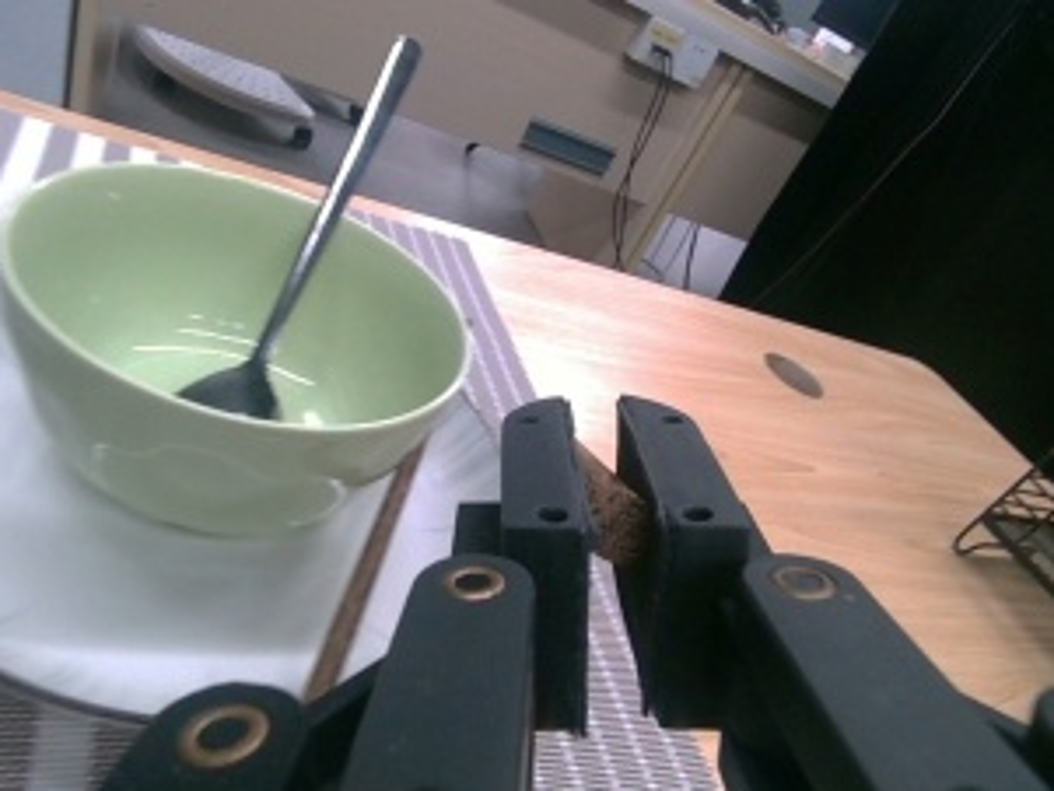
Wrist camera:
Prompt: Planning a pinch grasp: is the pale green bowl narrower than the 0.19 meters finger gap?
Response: yes

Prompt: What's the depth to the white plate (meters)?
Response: 0.188 meters

